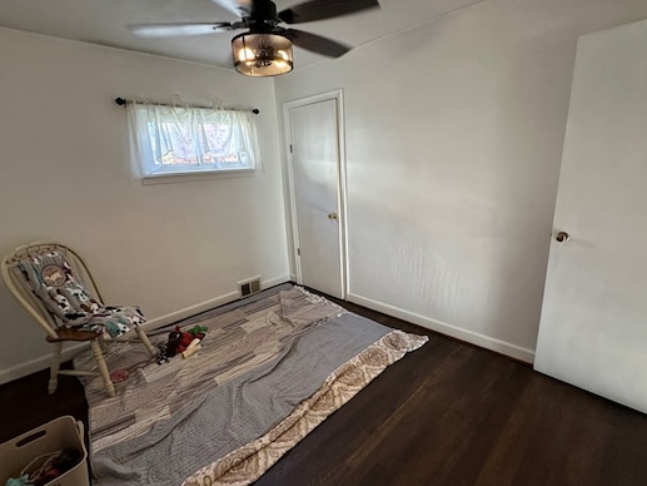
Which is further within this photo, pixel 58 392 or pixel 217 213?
pixel 217 213

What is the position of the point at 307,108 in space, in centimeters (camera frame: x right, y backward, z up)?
(-15, -312, 128)

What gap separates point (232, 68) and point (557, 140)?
8.96 feet

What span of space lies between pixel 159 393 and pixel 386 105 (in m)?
2.57

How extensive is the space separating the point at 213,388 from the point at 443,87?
8.22 ft

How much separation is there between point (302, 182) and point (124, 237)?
5.52 feet

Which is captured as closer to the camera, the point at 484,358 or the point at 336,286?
the point at 484,358

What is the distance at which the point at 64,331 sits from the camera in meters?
2.04

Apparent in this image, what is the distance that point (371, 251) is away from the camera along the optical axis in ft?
9.73

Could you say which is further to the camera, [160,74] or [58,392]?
[160,74]

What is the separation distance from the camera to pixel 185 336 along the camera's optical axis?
8.39 feet

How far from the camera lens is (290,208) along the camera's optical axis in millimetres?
3650

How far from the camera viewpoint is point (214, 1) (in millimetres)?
1734

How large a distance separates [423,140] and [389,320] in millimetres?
1510

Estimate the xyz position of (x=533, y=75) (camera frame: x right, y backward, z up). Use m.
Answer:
(1.20, -1.84, 0.95)

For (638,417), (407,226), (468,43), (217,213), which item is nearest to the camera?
(638,417)

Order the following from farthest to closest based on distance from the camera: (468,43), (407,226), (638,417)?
(407,226), (468,43), (638,417)

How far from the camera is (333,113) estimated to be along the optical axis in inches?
114

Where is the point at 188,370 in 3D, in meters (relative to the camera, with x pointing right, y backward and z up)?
(-0.94, -2.29, -0.89)

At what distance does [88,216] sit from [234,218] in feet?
3.96

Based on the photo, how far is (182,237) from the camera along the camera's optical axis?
3.00 m

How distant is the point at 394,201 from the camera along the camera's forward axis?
8.74 ft

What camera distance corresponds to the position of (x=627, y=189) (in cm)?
156
